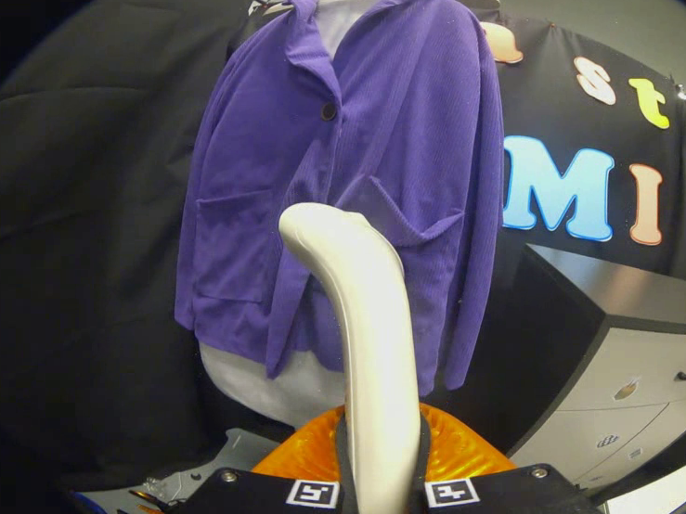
> More than 60 centimeters between the camera and the surface at (636, 287)? Yes or no?
no
> From this vantage point, how far off is the surface at (365, 132)? Report lengths in cm.
27.1 centimeters
> Please report the distance between the lens and the surface at (320, 461). Report lengths in cm.
7.9 centimeters
> Need the camera-distance difference: the surface at (187, 408) minus the surface at (308, 344). Report lengths in cm.
43.8 centimeters
> Any idea how far the surface at (636, 287) is from the surface at (549, 454)? Report lengths in cm.
32.3 centimeters
> Give me the depth of the surface at (133, 199). Report lengths in cm.
63.6 centimeters
> Estimate the camera's range to the surface at (549, 454). Report lengths in cm.
27.9 centimeters
